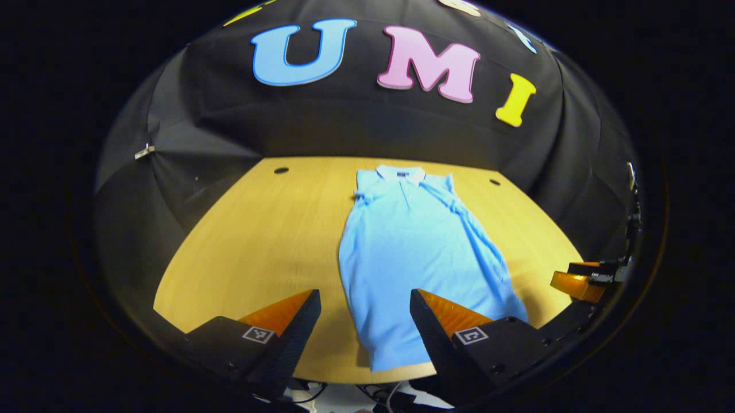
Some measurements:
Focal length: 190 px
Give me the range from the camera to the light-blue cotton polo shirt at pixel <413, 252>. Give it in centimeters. 30.8
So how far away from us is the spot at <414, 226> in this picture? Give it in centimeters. 36.6
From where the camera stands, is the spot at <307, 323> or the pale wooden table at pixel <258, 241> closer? spot at <307, 323>
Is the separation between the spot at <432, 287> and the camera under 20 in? Yes.
